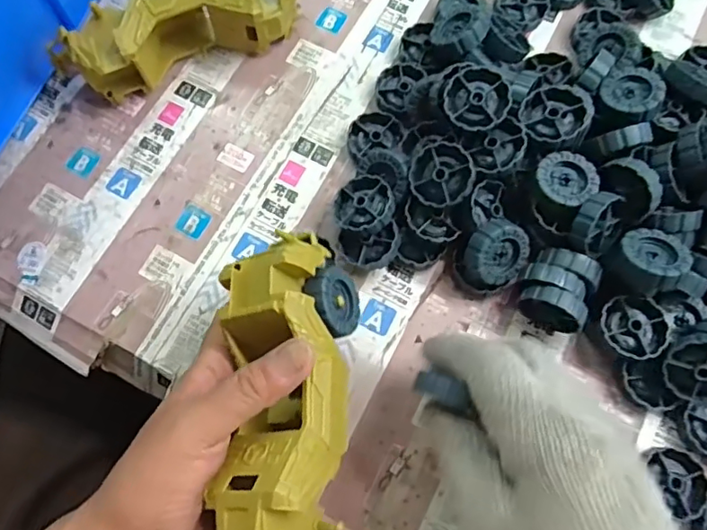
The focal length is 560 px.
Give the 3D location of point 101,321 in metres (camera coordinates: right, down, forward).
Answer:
(-0.165, 0.037, 0.353)

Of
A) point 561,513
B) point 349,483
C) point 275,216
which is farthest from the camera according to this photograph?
point 275,216

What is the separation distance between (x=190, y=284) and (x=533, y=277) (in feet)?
0.71

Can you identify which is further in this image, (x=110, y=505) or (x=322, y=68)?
(x=322, y=68)

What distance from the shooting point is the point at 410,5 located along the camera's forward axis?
1.420 ft

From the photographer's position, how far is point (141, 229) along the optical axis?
373 mm

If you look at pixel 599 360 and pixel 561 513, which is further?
pixel 599 360

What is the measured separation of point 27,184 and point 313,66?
0.22 meters

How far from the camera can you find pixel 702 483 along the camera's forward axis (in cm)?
33.7

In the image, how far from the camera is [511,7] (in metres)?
0.43

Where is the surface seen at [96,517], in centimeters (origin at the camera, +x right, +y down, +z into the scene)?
(-11.5, 11.3, 24.2)

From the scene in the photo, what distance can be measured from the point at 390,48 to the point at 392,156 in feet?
0.37

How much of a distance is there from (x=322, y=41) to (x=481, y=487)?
0.33m

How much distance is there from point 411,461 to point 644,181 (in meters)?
0.21

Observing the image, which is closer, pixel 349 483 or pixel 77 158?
pixel 349 483

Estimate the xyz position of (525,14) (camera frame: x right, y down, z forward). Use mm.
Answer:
(129, -188, 426)

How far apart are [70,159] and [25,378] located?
0.20 metres

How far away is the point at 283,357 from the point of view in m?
0.26

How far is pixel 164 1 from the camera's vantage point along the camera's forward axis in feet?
1.19

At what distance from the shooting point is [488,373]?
0.26 metres

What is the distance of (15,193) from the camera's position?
0.38 metres

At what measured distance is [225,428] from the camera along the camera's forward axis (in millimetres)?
253

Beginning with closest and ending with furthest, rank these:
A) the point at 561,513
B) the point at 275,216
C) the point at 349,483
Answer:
the point at 561,513 → the point at 349,483 → the point at 275,216
